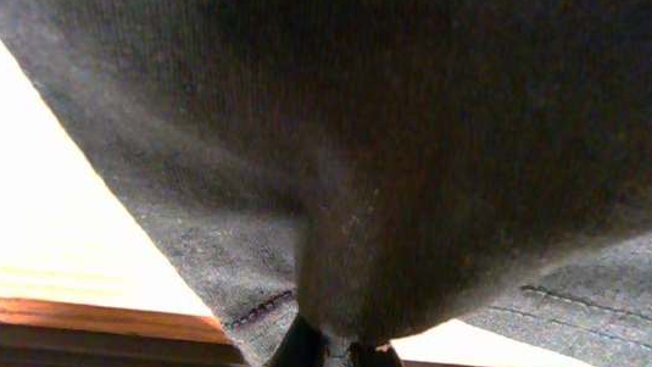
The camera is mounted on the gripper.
Quick one: depth of pixel 383,348? Reply in plain English.
I'd estimate 2.7 in.
What depth does the camera see pixel 217,352 at? Reply in plain English.
5.5 in.
Looking at this photo, would you say pixel 294,348 is nearer to the camera than pixel 363,302?
yes
